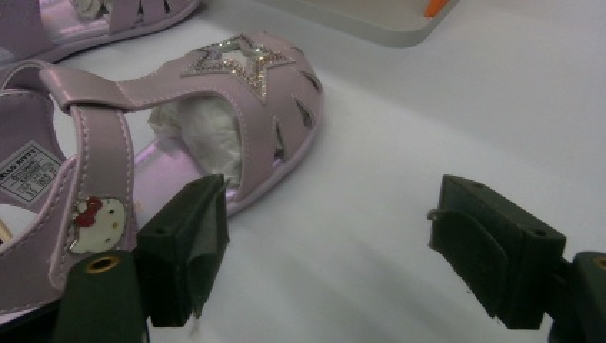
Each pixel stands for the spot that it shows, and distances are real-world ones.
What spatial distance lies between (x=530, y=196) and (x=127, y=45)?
0.275 meters

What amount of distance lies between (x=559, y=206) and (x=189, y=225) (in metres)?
0.162

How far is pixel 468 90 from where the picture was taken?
0.191 meters

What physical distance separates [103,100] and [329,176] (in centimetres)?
9.9

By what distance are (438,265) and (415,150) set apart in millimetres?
61

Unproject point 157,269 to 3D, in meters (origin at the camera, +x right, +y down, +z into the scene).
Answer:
(-0.030, 0.020, 0.064)

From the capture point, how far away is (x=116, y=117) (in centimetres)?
9.3

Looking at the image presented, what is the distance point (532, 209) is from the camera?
0.142 m

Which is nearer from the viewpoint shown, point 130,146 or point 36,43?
point 130,146

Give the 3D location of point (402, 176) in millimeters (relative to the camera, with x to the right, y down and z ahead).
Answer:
(50, 3, 154)

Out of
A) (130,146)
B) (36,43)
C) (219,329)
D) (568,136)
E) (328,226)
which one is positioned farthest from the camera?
(36,43)

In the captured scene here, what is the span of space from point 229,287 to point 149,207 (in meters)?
0.046

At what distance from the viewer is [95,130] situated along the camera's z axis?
87mm

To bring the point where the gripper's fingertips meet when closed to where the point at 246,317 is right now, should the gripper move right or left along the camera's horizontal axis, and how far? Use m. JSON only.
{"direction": "left", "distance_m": 0.030}

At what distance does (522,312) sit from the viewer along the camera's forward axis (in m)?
0.065

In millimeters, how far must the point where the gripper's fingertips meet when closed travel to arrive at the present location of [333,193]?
37

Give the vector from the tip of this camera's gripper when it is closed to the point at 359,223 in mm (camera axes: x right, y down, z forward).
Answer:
(17, 17, 27)

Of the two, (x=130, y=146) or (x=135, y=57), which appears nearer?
(x=130, y=146)

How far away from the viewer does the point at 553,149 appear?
0.533ft

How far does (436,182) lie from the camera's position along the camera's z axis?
0.152 metres

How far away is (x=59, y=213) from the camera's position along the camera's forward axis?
0.080m

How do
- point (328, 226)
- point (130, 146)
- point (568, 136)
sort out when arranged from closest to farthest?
point (130, 146)
point (328, 226)
point (568, 136)

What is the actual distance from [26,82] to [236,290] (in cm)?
10.3

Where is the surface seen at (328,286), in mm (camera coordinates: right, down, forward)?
(10, 46, 123)

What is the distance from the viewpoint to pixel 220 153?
0.412 ft

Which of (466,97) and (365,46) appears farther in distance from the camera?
(365,46)

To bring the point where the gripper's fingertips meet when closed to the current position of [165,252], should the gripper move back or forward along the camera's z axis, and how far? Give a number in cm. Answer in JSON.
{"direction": "back", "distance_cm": 5.0}
